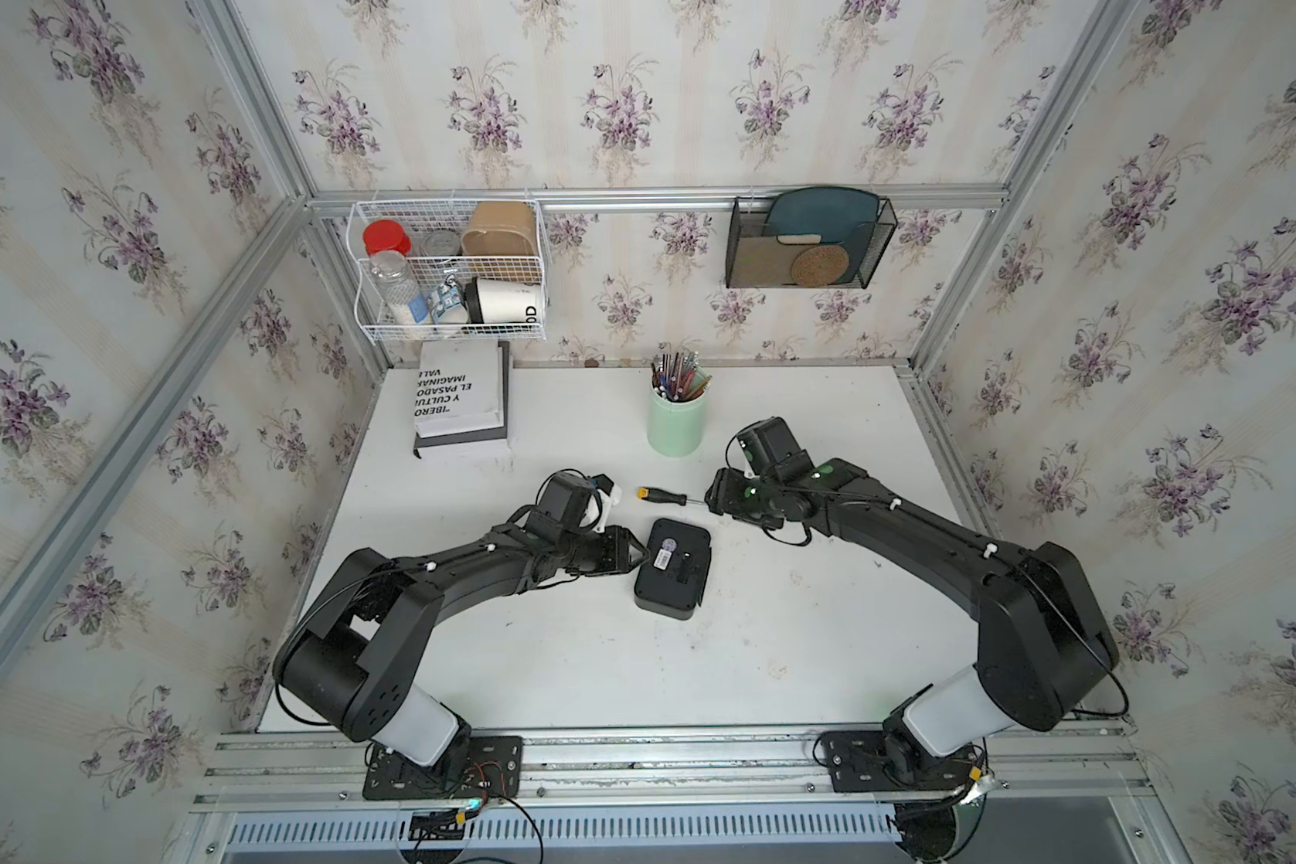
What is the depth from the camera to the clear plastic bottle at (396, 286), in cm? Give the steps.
Actual size ~ 11.7 cm
Edge pixels: (388, 249), (403, 322)
Apparent size = sqrt((403 - 388)**2 + (322 - 249)**2) = 75 px
Focal length ~ 560 px
Distance from the camera = focal length * actual size / apparent size = 560 * 11.7 / 75 = 87.4 cm
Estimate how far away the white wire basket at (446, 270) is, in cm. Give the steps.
Actual size ~ 23.5 cm
Edge pixels: (445, 199), (447, 340)
Apparent size = sqrt((447 - 445)**2 + (340 - 199)**2) = 141 px
Distance from the camera = focal length * actual size / apparent size = 560 * 23.5 / 141 = 93.3 cm
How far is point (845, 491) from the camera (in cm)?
60.5
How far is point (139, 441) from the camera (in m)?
0.615
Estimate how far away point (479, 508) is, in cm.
73.7
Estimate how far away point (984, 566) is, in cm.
47.4
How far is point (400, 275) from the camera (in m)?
0.867
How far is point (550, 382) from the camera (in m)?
1.239
